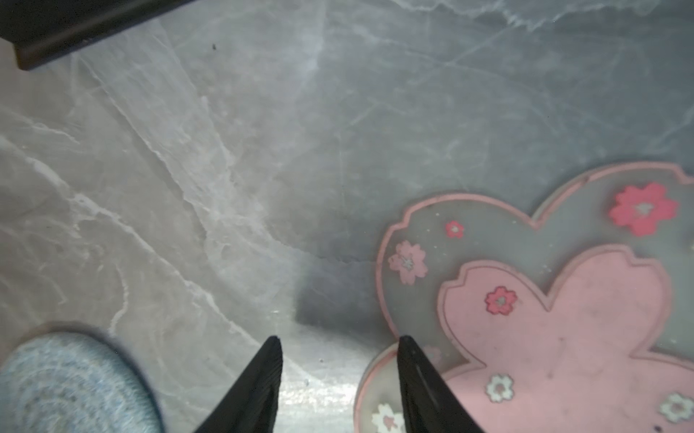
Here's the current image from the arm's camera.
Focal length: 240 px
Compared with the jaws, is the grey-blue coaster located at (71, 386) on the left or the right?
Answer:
left
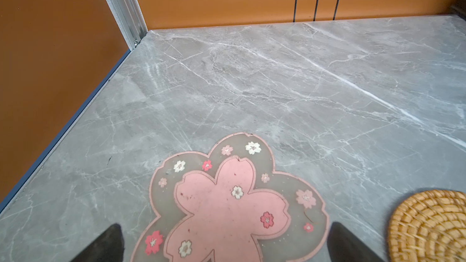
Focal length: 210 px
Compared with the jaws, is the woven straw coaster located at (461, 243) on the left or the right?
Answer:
right
